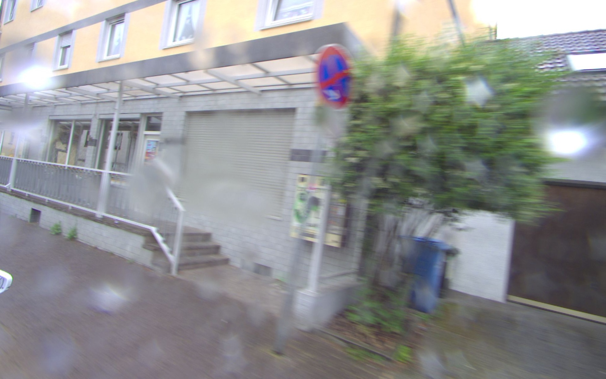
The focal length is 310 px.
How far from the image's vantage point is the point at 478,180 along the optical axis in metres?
2.62

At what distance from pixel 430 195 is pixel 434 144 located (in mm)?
436

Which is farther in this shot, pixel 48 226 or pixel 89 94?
pixel 89 94

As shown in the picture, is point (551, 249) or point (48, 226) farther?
point (48, 226)

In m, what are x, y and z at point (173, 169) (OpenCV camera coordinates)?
(-3.07, -0.65, 7.32)

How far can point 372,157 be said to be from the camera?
118 inches

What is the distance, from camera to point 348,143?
308 centimetres

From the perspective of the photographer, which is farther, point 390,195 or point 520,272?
point 520,272

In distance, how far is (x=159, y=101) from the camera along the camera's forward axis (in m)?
7.83

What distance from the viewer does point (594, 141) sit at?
214 inches

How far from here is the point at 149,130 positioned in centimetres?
853

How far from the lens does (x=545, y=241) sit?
579 cm

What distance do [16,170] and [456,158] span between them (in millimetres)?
11020

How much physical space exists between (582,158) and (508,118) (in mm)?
4217

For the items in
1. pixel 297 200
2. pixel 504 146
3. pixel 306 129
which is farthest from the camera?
pixel 306 129

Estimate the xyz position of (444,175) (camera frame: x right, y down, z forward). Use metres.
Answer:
(1.24, -0.19, 2.74)

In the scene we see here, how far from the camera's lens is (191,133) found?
286 inches

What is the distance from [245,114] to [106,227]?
133 inches

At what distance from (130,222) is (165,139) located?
2026mm

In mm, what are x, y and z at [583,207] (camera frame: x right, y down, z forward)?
(5000, 167, 5588)

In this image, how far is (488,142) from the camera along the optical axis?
2.62m

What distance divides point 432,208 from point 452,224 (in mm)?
296

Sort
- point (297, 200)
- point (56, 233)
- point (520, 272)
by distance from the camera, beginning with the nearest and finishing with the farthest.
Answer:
point (297, 200), point (520, 272), point (56, 233)
